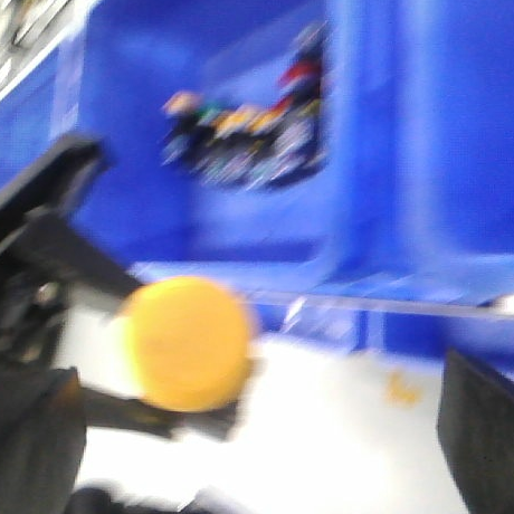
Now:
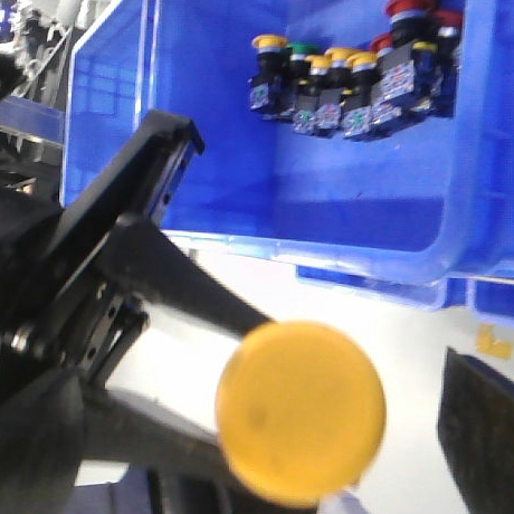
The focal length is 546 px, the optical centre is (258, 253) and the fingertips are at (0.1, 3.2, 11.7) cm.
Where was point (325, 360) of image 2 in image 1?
[202, 301]
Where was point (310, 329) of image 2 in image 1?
[192, 280]
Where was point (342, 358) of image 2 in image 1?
[216, 300]
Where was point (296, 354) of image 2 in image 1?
[178, 297]
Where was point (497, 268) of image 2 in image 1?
[374, 279]
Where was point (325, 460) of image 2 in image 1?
[206, 375]
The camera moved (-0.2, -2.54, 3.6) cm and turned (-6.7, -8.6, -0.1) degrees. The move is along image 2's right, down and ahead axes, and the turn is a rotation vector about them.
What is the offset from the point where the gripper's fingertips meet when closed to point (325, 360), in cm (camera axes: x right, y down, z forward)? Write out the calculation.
Match in image 1: (202, 301)
Lens distortion: small
Corrected for the turn = (202, 301) rotated by (6.7, 8.6, 0.1) degrees = (284, 237)
Disparity in y = 237 - 360 = -123 px
Pixels from centre = 237 - 253 = -16 px
Depth = (focal length × move down - pixels from centre × move ahead) / disparity = (546 × (-2.54) - (-16) × 3.6) / (-123) = (-1386.84 - (-57.6)) / (-123) = -1329.24 / (-123) = 10.8 cm
Right of the camera = (x - centre x) × depth / focal length = (325 - 258) × 10.8 / 546 = 1.3 cm
Down from the camera = (y - centre y) × depth / focal length = (360 - 253) × 10.8 / 546 = 2.1 cm
Offset = (right, down, depth) - fingertips = (1.3, 2.1, 10.8) - (0.1, 3.2, 11.7) = (1.2, -1.1, -0.9) cm
Is that point where the fingertips would close? maybe
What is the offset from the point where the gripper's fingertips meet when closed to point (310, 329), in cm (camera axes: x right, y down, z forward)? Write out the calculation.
Match in image 1: (192, 280)
Lens distortion: small
Corrected for the turn = (192, 280) rotated by (6.7, 8.6, 0.1) degrees = (274, 216)
Disparity in y = 216 - 329 = -113 px
Pixels from centre = 216 - 253 = -37 px
Depth = (focal length × move down - pixels from centre × move ahead) / disparity = (546 × (-2.54) - (-37) × 3.6) / (-113) = (-1386.84 - (-133.2)) / (-113) = -1253.64 / (-113) = 11.1 cm
Right of the camera = (x - centre x) × depth / focal length = (310 - 258) × 11.1 / 546 = 1.1 cm
Down from the camera = (y - centre y) × depth / focal length = (329 - 253) × 11.1 / 546 = 1.5 cm
Offset = (right, down, depth) - fingertips = (1.1, 1.5, 11.1) - (0.1, 3.2, 11.7) = (1.0, -1.7, -0.6) cm
Is that point where the fingertips would close? maybe
